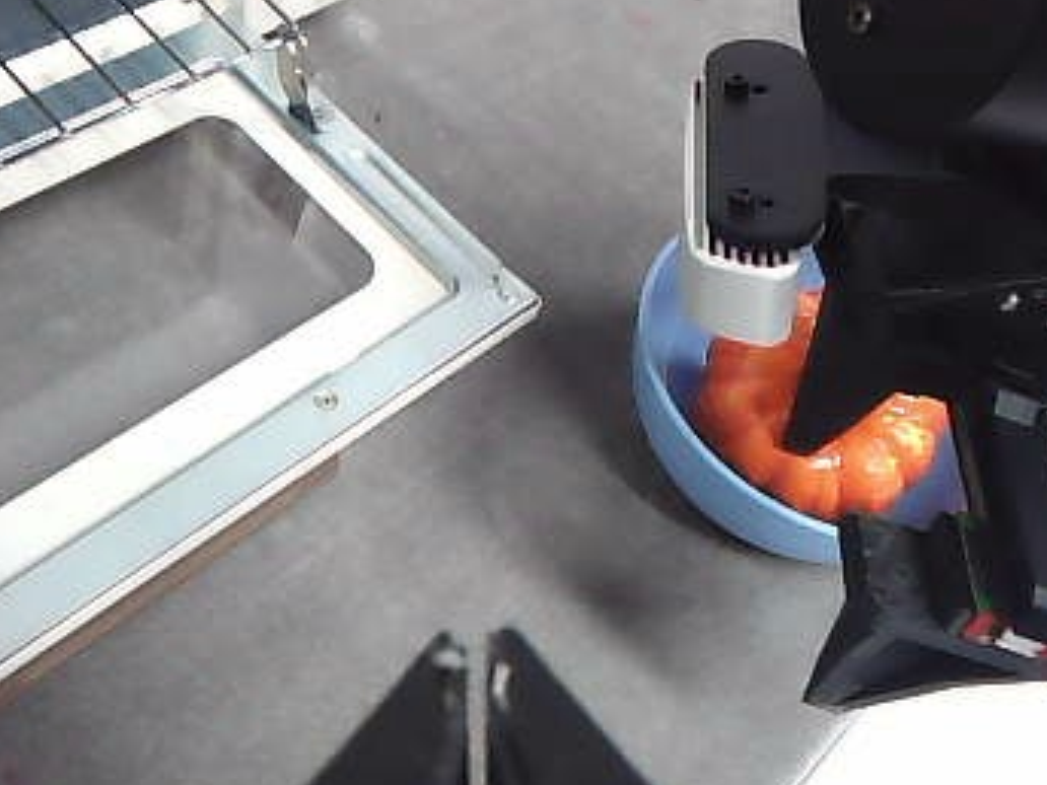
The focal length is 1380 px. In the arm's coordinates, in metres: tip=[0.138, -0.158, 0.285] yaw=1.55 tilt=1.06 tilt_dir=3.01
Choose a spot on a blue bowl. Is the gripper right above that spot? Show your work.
Blue bowl: at (671, 348)
Spot straight below the gripper: below the picture
Gap right in the picture: about 0.112 m
Gap up in the picture: about 0.241 m
Picture right, in the arm's axes = (cos(yaw), sin(yaw)) = (cos(1.55), sin(1.55)) = (0.021, 1.000)
Picture up, in the arm's axes = (-sin(yaw), cos(yaw)) = (-1.000, 0.021)
Move = gap right * picture right + gap up * picture up = 0.112 * (0.021, 1.000) + 0.241 * (-1.000, 0.021) = (-0.239, 0.117) m
Target = tip + move = (0.138, -0.158) + (-0.239, 0.117) = (-0.101, -0.041) m
Distance to move = sqrt((-0.239)^2 + 0.117^2) = 0.266 m
Lined up (within 0.02 m)? 0.266 >= 0.02, so no
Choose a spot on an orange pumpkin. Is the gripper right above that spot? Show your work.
Orange pumpkin: at (865, 470)
Spot straight below the gripper: below the picture
Gap right in the picture: about 0.167 m
Gap up in the picture: about 0.189 m
Picture right, in the arm's axes = (cos(yaw), sin(yaw)) = (cos(1.55), sin(1.55)) = (0.021, 1.000)
Picture up, in the arm's axes = (-sin(yaw), cos(yaw)) = (-1.000, 0.021)
Move = gap right * picture right + gap up * picture up = 0.167 * (0.021, 1.000) + 0.189 * (-1.000, 0.021) = (-0.185, 0.171) m
Target = tip + move = (0.138, -0.158) + (-0.185, 0.171) = (-0.047, 0.013) m
Distance to move = sqrt((-0.185)^2 + 0.171^2) = 0.252 m
Lined up (within 0.02 m)? 0.252 >= 0.02, so no
